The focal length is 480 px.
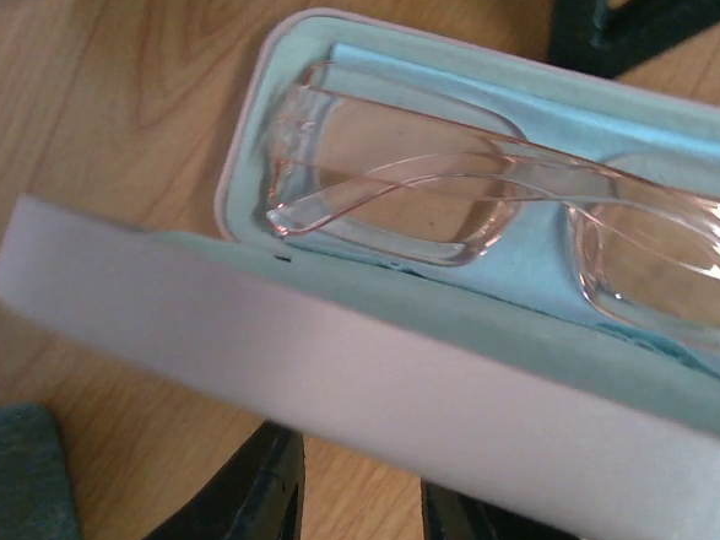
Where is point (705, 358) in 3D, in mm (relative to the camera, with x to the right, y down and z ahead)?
(87, 22, 121)

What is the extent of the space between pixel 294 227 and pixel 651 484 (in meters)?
0.108

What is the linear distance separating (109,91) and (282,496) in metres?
0.132

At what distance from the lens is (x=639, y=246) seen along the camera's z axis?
0.126 metres

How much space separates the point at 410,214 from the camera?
13.5 centimetres

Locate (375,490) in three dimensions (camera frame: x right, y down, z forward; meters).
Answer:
(0.004, 0.061, 0.134)

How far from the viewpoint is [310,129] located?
0.139 meters

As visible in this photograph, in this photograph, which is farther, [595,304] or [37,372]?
[37,372]

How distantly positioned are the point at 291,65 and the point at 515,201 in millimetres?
75

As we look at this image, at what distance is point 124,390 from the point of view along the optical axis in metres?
0.143

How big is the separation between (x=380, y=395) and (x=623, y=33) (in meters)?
0.108

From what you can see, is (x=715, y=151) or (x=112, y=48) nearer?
(x=715, y=151)

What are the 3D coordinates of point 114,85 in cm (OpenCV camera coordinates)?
(-7.6, -5.7, 14.6)

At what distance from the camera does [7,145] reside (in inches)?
5.88

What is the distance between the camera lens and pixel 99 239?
0.060 metres

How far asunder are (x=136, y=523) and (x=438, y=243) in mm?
121

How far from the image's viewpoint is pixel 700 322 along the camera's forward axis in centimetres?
12.3

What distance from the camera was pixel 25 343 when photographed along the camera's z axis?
0.481 ft

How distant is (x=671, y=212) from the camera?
12.4 cm

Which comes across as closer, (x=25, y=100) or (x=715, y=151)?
(x=715, y=151)

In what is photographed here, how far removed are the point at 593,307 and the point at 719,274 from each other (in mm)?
34
